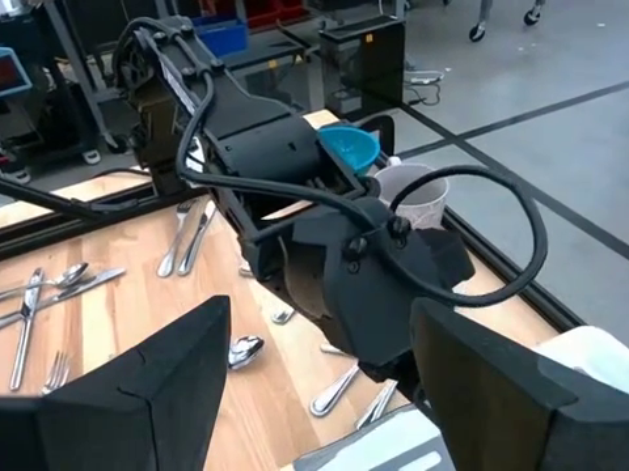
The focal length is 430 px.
What depth would a depth sensor at the camera report for the spot at pixel (38,291)? Give it in m. Just the number.
0.62
What distance separates the spot at pixel (336,101) from the camera? Give it in m. Just the number.
2.70
Estimate how far the spot at pixel (38,291) lies from the spot at pixel (336,101) in the physical scene. Give it in m. Just the number.
2.35
Could you check which is nearer to the camera, the spot at pixel (25,288) or the spot at pixel (7,84)?
spot at pixel (25,288)
How much distance separates the camera from the spot at pixel (506,145)? Give it in m. Just the number.
2.42
What's the 3D distance the spot at pixel (599,21) to the spot at pixel (25,288)? Give it in m. Just the number.
4.52
What's the distance from my viewpoint to the spot at pixel (577,67)? Give it in m. Just the number.
3.06
